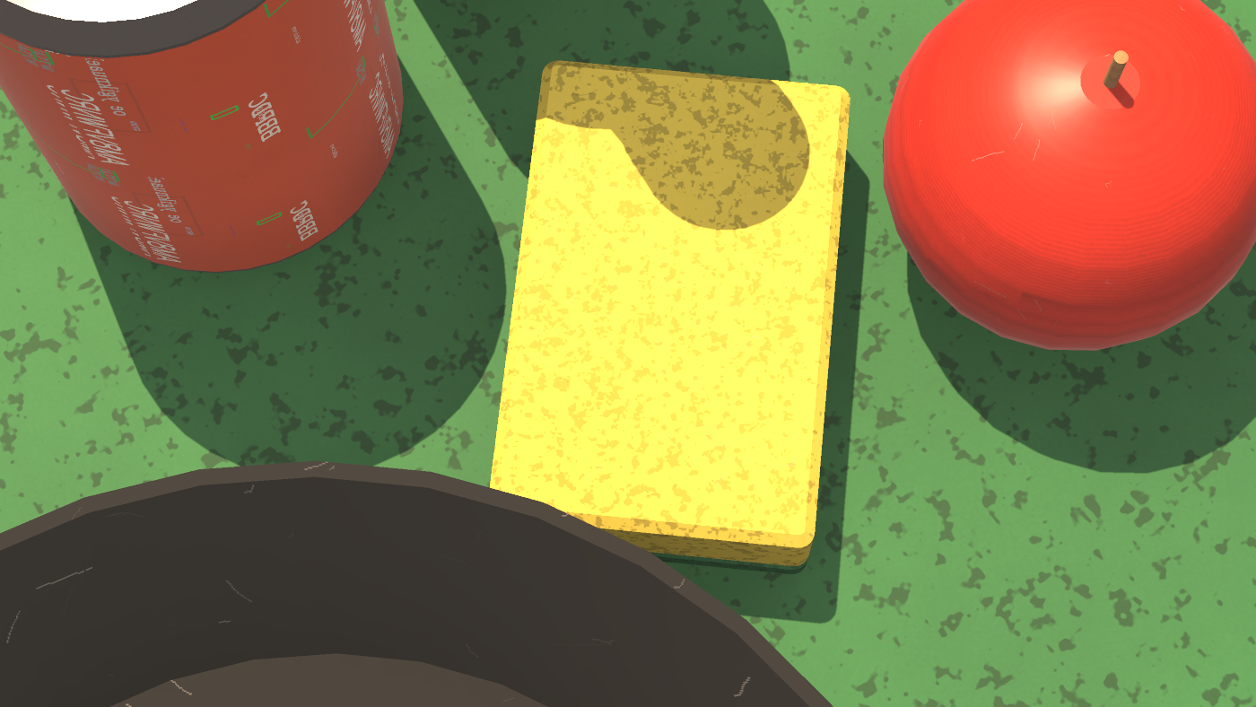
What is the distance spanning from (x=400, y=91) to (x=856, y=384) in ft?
0.363

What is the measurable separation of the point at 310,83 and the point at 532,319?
0.212ft

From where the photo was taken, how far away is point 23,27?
15.00 inches

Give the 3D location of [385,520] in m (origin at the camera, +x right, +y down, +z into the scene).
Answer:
(-0.044, 0.030, 0.428)

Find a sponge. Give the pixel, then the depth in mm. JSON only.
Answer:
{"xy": [676, 310], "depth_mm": 452}

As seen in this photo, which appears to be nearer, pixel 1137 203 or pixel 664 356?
pixel 1137 203

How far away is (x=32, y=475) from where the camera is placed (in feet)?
1.540

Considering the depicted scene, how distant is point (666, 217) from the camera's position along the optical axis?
458mm

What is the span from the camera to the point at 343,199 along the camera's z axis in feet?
1.546

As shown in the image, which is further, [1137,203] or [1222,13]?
[1222,13]

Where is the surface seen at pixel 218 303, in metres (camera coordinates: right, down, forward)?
(-0.083, -0.010, 0.480)

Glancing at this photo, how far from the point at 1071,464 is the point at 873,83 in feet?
0.297

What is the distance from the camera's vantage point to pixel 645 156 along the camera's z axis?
46.2cm

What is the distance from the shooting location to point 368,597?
442 mm

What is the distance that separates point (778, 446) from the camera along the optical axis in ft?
1.455

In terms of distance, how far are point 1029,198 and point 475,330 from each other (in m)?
0.120

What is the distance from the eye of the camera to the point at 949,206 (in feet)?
1.410

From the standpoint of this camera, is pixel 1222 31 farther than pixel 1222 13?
No
